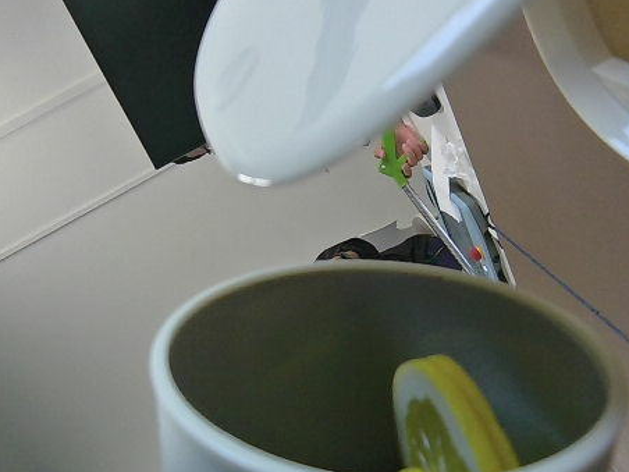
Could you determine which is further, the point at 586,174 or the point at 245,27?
the point at 586,174

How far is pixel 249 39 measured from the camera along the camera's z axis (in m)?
0.128

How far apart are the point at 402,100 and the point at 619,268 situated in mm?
567

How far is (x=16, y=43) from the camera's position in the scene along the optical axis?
7.807ft

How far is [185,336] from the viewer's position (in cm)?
12.7

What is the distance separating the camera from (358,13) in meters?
0.096

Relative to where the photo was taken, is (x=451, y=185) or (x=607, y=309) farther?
(x=451, y=185)

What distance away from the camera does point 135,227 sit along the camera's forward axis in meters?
2.738

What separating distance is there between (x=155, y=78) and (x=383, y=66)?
70.5 centimetres

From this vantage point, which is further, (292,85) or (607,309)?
(607,309)

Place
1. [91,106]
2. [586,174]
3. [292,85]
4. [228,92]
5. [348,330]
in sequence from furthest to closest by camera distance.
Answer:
1. [91,106]
2. [586,174]
3. [348,330]
4. [228,92]
5. [292,85]

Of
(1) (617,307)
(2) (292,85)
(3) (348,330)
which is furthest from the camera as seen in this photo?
(1) (617,307)

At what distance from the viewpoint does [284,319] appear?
0.148 m

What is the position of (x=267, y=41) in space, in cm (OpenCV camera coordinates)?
(-0.9, -3.6, 12.0)

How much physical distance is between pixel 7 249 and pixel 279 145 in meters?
2.851

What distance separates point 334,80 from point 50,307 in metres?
2.943

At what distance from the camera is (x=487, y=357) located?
0.144 meters

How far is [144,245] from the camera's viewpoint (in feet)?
9.104

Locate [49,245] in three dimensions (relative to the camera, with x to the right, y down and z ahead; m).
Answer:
(-1.109, 0.041, 2.684)

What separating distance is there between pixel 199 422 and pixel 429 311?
0.212ft

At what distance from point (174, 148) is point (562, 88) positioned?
1.954 feet

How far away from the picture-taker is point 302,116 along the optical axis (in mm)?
96

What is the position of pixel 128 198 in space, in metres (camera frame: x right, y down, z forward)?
(-0.776, -0.157, 2.683)
